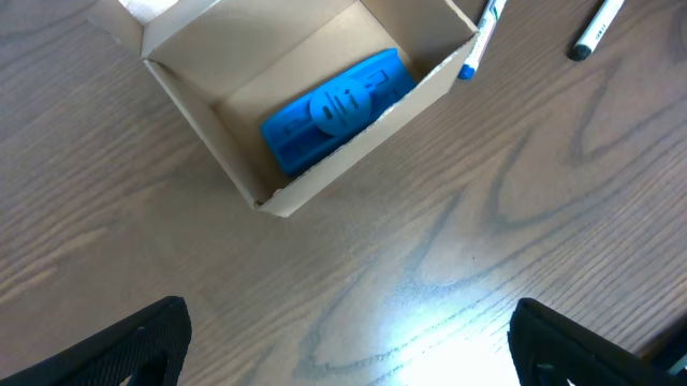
If the arm swaps the places of the blue magnetic whiteboard duster and the black-capped white marker near column 585, row 46, which way does the blue magnetic whiteboard duster travel in the image, right or left?
Right.

Nudge the black-capped white marker near column 585, row 46 a little leftward in the picture: are the blue magnetic whiteboard duster and the black-capped white marker near column 585, row 46 then further apart or closer together?
Closer together.

